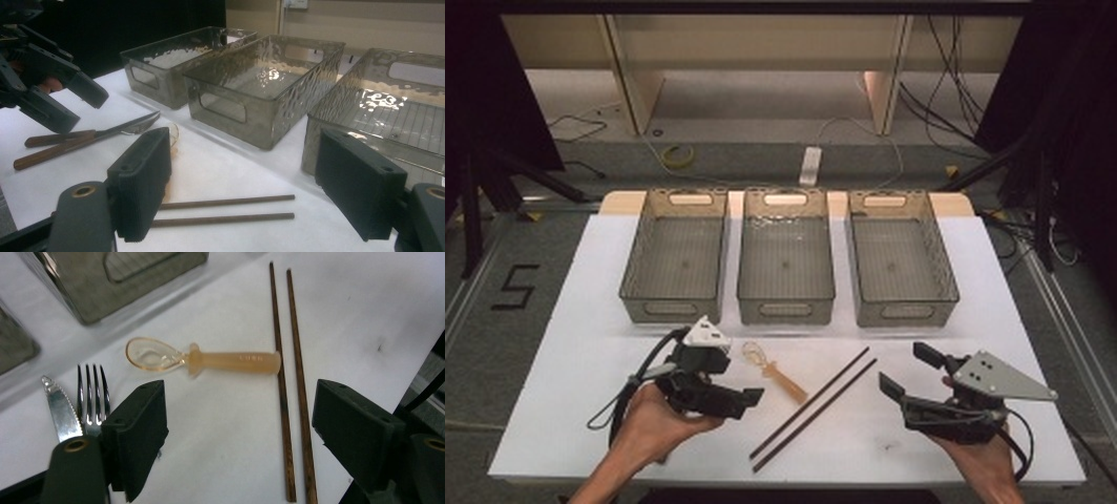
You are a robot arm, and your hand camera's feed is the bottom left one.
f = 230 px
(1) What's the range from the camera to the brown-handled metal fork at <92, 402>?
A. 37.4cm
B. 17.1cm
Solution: B.
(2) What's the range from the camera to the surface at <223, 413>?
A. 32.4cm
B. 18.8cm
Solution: B.
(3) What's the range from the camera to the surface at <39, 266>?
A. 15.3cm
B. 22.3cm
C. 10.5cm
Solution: A.
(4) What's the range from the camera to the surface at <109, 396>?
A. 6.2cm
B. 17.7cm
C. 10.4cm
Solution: B.
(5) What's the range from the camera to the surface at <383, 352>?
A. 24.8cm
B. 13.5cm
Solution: A.
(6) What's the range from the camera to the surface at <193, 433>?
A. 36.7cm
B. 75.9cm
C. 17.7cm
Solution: C.
